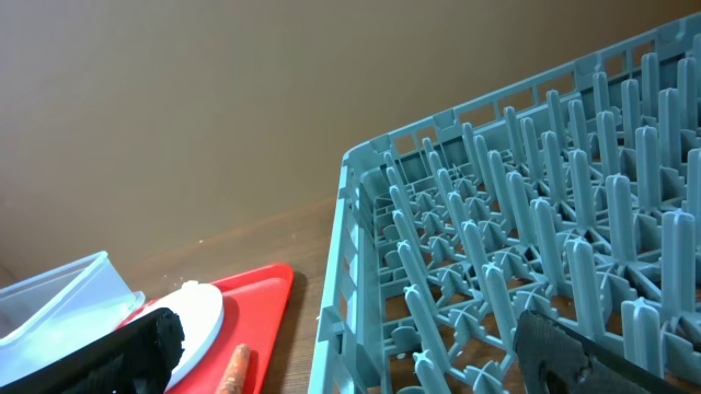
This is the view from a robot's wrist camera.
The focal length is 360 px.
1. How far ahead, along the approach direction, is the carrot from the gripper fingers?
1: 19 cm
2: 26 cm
1
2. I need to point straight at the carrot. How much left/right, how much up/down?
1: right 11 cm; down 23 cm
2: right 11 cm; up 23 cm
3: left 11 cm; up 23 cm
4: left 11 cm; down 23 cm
4
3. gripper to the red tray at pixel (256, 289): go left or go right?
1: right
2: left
2
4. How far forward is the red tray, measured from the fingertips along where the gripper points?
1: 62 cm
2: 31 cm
2
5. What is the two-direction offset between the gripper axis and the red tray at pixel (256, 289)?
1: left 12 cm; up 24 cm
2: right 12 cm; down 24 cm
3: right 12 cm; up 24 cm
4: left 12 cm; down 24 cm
4
